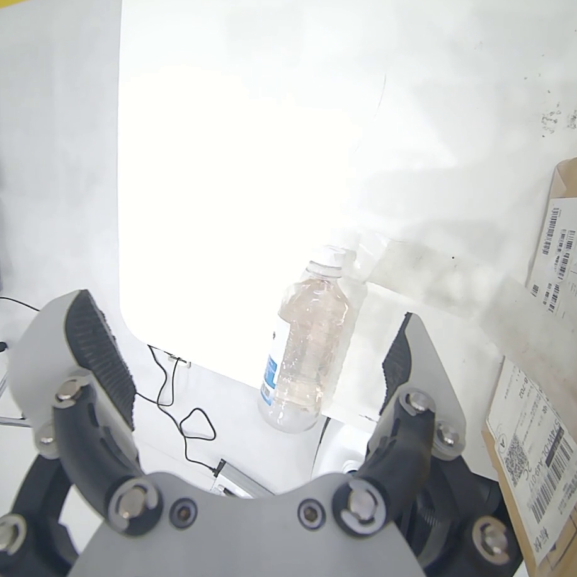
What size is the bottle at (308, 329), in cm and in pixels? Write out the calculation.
Physical size ≈ 18.4 cm
Endpoints: (283, 431), (329, 246)
Apparent size = √((329 - 283)² + (431 - 246)²) = 191 px
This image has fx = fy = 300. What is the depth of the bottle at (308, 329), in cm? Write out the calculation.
Distance = focal length × physical size / apparent size = 300 × 18.4 / 191 = 28.9 cm
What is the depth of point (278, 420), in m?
0.291
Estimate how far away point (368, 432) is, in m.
0.327
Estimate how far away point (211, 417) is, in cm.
123.3
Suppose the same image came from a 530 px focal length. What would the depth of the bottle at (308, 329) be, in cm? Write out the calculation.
Distance = focal length × physical size / apparent size = 530 × 18.4 / 191 = 51.1 cm
